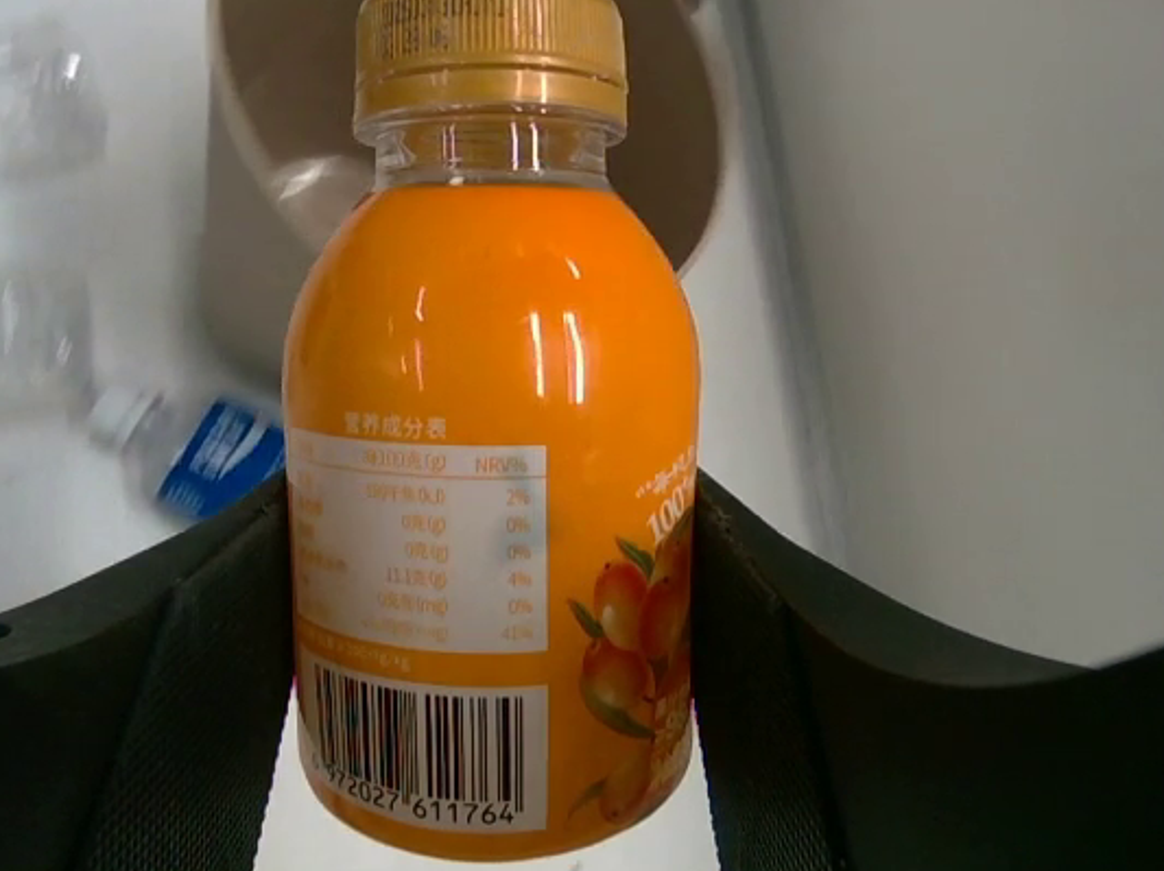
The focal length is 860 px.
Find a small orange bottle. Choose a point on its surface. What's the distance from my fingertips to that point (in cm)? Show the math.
Where the fingertips would meet: pixel (497, 483), depth: about 14.9 cm
Small orange bottle: pixel (490, 442), depth: about 10.2 cm
Forward = object depth - fingertip depth = 10.2 - 14.9 = -4.7 cm
Right of the fingertips: about 0.1 cm
Down from the fingertips: about -1.0 cm
Distance = sqrt(forward^2 + right^2 + down^2) = sqrt((-4.7)^2 + 0.1^2 + (-1.0)^2) = 4.8 cm
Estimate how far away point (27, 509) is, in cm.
42.3
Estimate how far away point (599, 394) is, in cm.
10.5
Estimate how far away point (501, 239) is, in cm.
10.7
